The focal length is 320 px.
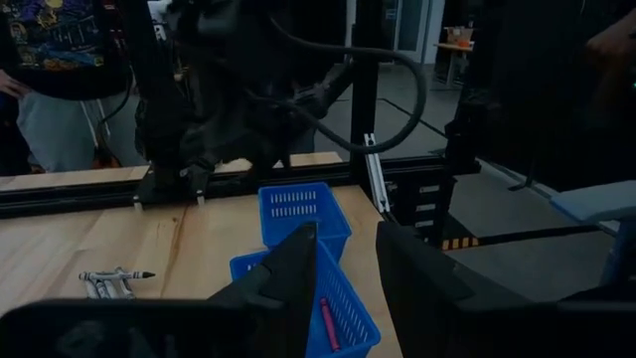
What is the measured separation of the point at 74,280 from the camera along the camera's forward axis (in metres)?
0.41

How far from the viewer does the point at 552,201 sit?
0.73 metres

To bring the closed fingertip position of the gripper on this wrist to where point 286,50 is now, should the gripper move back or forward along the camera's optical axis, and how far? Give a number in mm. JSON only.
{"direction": "forward", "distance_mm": 184}

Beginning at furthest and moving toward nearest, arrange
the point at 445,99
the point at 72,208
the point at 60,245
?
the point at 445,99 > the point at 72,208 > the point at 60,245

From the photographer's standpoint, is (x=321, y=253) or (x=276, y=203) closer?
(x=321, y=253)

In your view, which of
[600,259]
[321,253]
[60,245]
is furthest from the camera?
[600,259]

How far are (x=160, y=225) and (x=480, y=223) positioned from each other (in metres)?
2.13

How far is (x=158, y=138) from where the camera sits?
521 mm

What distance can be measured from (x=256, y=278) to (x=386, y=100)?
15.036ft

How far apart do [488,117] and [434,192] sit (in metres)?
0.19

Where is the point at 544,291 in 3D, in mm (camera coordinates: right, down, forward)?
(1130, 556, 1607)

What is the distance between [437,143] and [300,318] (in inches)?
133.35

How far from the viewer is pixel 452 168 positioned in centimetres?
69.6

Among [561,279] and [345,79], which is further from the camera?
[561,279]

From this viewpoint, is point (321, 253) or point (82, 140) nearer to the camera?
point (321, 253)

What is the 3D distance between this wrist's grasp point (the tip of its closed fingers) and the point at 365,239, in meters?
0.40

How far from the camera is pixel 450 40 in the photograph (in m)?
4.75

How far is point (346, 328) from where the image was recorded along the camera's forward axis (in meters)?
0.33

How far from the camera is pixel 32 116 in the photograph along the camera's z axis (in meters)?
1.05

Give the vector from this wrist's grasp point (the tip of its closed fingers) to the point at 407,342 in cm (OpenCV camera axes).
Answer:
(1.2, 2.1, -2.9)

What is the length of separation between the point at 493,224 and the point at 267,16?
89.71 inches

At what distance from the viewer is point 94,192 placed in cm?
59.1

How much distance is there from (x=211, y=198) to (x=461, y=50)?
4851 millimetres

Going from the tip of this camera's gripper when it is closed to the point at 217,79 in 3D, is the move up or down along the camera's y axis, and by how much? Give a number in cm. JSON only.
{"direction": "up", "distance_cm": 11.8}

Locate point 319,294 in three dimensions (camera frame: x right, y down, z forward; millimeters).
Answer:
(-1, 137, 390)

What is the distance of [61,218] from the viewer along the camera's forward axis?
1.769ft

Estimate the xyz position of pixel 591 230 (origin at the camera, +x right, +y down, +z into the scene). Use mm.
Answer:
(1801, 322, 2111)
